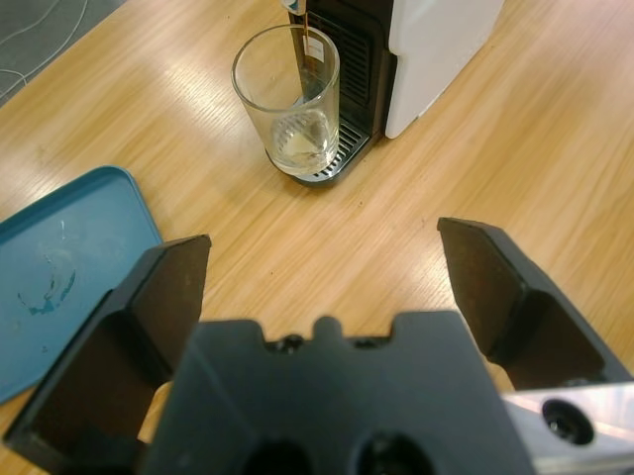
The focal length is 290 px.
From where the picture was taken, point (294, 84) is about 26 centimeters away.
In this photo, of point (410, 77) and point (9, 207), the one closer to the camera is point (410, 77).
The distance from the camera to point (314, 212) minus the distance to point (327, 53) comes out to 8 centimeters.
Comparing how far point (171, 63) and point (357, 152) are from the camera, the farther is point (171, 63).
